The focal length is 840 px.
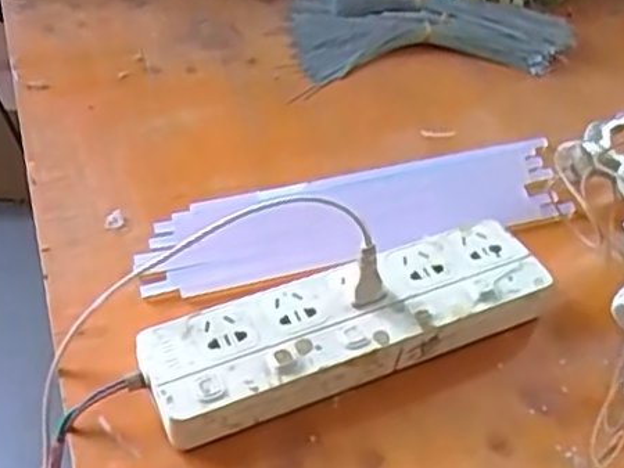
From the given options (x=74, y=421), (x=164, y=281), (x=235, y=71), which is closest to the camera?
(x=74, y=421)

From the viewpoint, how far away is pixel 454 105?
0.735 metres

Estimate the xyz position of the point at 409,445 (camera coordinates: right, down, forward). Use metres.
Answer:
(0.053, 0.116, 0.472)

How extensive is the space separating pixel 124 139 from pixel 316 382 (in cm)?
29.3

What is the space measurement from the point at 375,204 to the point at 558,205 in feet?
0.450

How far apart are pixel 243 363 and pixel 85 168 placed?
0.809ft

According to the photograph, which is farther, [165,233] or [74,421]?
[165,233]

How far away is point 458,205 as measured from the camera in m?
0.659

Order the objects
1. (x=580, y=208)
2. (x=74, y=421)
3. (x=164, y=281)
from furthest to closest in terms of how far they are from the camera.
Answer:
(x=580, y=208)
(x=164, y=281)
(x=74, y=421)

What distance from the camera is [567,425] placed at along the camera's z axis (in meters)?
0.492

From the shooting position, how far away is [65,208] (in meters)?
0.603

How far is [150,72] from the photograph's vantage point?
29.72 inches

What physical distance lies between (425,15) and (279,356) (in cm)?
47.3

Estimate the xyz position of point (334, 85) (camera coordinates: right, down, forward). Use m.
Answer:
(0.021, -0.135, 0.758)

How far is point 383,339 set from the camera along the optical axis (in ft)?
1.613

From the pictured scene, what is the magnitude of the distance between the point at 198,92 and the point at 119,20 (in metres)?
0.168

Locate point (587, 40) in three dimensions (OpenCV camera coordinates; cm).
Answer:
(27.0, -19.1, 83.5)

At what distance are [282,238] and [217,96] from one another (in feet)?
0.653

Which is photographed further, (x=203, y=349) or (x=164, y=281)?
(x=164, y=281)

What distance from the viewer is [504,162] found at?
0.674 m

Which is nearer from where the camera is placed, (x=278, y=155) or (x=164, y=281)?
(x=164, y=281)

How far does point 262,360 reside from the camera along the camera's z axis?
0.471 metres

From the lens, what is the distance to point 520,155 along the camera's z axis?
681mm
